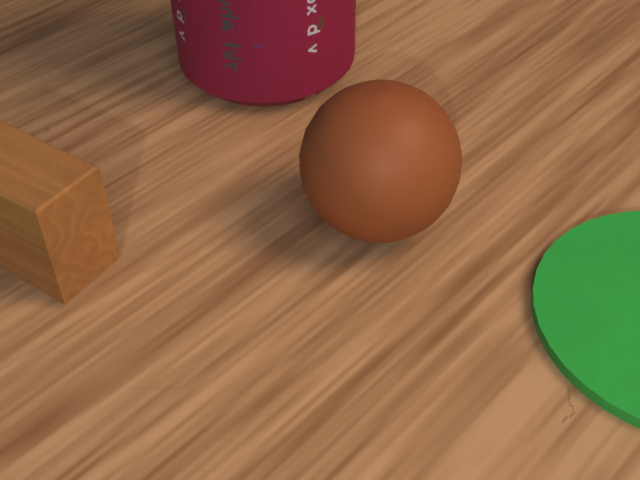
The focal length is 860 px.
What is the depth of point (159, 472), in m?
0.237
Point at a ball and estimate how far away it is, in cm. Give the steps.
Pixel: (380, 161)
Edges: (322, 218), (437, 104)
Span in the image = √((437 − 322)² + (218 − 104)²) = 162 px
Real span ≈ 5.2 cm
Distance from the camera = focal length × real span / span in the image = 860 × 5.2 / 162 = 27.6 cm
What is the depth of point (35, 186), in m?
0.262
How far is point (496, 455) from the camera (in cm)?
24.0
